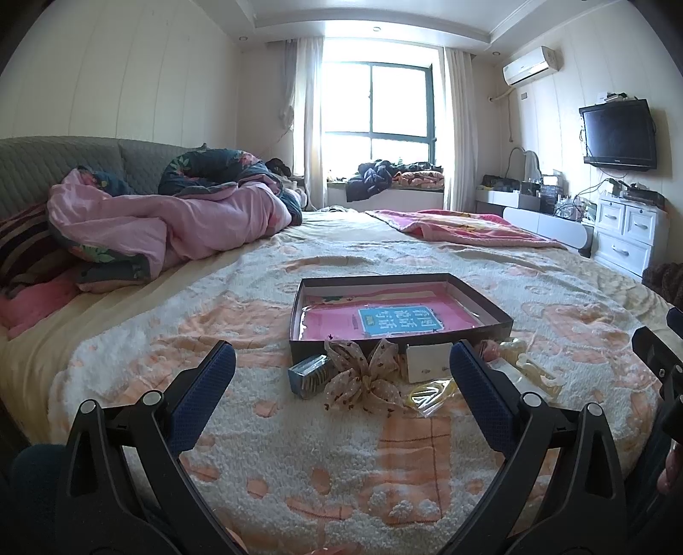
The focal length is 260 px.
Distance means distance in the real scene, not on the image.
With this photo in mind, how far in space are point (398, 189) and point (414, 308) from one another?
2.727m

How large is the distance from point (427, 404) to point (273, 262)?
0.578m

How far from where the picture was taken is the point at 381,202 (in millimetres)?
2930

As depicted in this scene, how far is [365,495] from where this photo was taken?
0.142m

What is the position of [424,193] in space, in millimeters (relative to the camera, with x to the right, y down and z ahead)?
(991, -927, 2902)

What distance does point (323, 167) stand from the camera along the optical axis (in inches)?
106.33

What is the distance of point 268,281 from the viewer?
587mm

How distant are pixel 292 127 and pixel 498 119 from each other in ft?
8.512

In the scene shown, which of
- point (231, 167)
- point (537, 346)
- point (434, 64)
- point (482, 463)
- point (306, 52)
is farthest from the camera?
point (434, 64)

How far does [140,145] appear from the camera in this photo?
1120 millimetres

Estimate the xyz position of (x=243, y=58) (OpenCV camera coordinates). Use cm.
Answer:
(-123.5, -271.1, 234.7)

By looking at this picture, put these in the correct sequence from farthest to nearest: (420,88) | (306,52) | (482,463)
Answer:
(420,88), (306,52), (482,463)

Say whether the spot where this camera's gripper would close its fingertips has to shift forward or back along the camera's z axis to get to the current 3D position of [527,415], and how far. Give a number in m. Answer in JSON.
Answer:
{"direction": "back", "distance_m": 0.077}

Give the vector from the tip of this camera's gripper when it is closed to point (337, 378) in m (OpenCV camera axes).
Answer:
(-0.003, 0.063, 0.097)

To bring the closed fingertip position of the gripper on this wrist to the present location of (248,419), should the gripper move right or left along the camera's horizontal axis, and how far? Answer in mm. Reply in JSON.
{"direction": "left", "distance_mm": 86}

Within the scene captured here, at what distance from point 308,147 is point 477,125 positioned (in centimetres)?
205.2

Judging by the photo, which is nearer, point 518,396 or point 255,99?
point 518,396

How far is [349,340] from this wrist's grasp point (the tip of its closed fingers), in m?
0.151

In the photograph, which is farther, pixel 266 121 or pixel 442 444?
pixel 266 121

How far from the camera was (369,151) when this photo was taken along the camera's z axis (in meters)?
3.250

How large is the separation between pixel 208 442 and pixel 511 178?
3.582 meters

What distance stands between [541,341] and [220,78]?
3210 mm

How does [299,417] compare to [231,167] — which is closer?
[299,417]

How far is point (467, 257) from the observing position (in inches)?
29.81

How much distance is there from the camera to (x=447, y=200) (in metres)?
2.828

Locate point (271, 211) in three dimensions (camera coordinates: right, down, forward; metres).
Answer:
(-0.276, -0.241, 1.009)

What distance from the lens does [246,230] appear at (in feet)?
2.874
